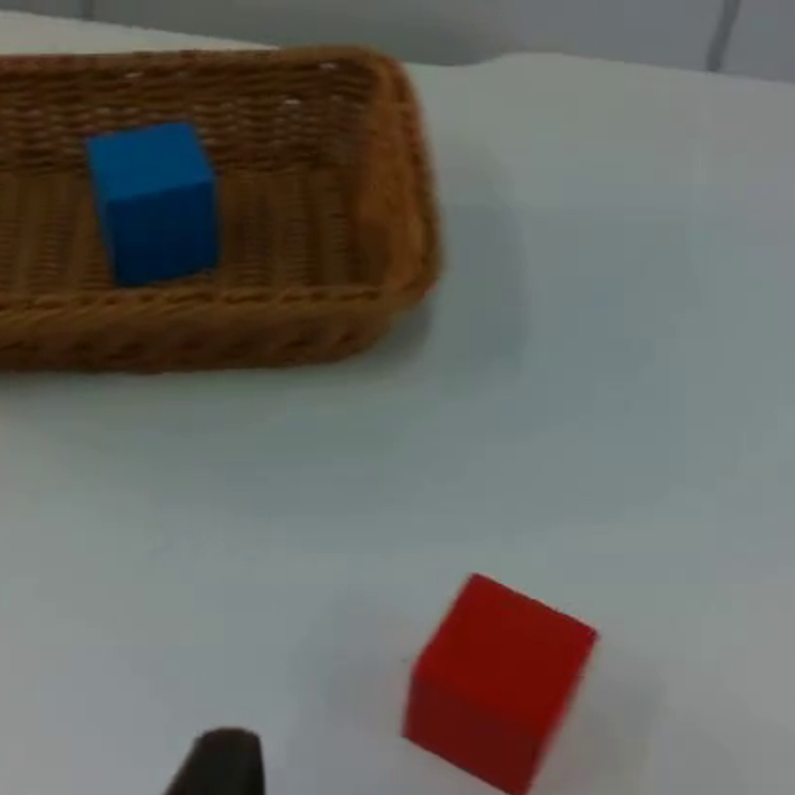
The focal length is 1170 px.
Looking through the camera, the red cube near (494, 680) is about 377 millimetres away.
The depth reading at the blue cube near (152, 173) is 524 millimetres.
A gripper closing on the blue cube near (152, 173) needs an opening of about 53 millimetres.
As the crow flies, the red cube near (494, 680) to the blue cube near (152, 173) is 282 millimetres.
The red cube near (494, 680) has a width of 48 millimetres.
